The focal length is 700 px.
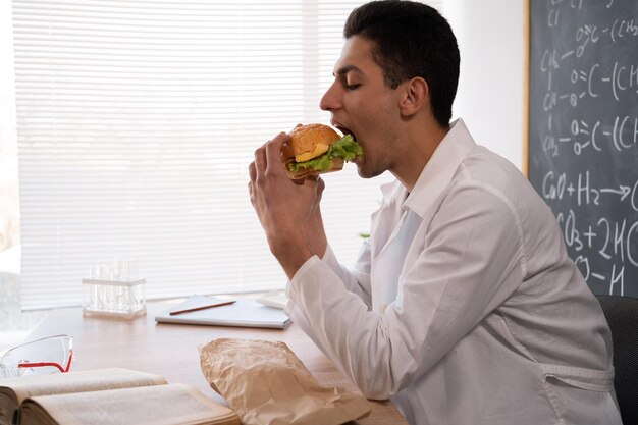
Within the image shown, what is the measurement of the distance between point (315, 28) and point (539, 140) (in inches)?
58.5

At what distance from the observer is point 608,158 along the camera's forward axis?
8.95 ft

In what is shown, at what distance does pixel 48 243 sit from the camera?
3.71m

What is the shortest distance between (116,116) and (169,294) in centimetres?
102

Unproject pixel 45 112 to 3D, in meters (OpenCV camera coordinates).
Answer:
(-1.44, -0.52, 3.65)

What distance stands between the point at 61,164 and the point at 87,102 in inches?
14.1

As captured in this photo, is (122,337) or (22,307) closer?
(122,337)

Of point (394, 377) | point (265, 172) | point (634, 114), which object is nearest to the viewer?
point (394, 377)

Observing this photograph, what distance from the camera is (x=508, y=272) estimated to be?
146cm

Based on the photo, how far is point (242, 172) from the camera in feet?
13.1

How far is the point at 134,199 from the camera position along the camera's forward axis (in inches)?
150

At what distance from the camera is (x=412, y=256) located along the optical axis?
1.56 meters

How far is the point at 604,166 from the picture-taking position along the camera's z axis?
276 cm

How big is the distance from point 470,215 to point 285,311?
1.68ft

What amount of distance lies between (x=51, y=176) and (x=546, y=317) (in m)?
2.92

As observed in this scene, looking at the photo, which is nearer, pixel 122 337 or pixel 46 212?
pixel 122 337

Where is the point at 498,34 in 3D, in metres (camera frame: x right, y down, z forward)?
(0.98, -0.97, 3.78)

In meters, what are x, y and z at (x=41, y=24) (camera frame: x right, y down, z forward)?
(-1.44, -0.97, 3.61)

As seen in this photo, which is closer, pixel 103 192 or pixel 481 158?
pixel 481 158

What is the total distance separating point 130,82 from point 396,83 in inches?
93.8

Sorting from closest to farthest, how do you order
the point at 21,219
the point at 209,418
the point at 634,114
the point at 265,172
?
the point at 209,418 → the point at 265,172 → the point at 634,114 → the point at 21,219

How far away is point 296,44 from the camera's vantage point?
13.1ft

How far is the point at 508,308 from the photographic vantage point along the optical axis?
4.90 feet
